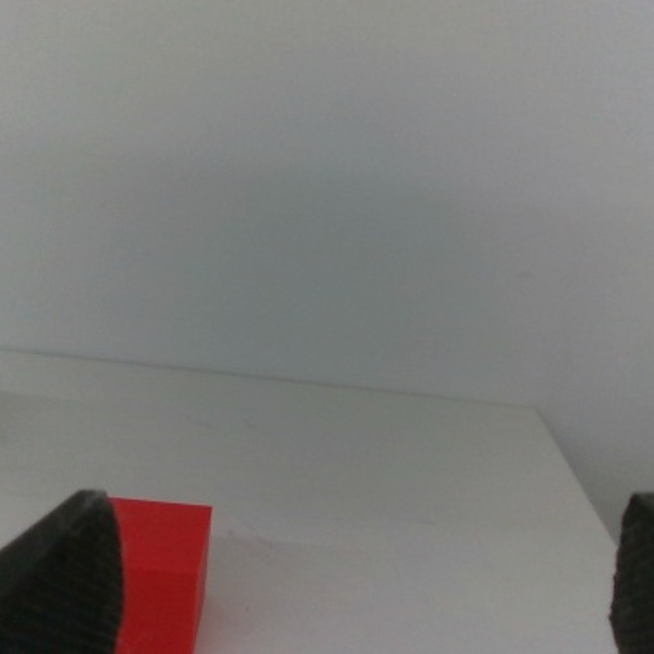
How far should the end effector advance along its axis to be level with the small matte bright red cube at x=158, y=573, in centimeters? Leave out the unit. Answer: 18.3
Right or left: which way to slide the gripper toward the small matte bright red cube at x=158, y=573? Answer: left
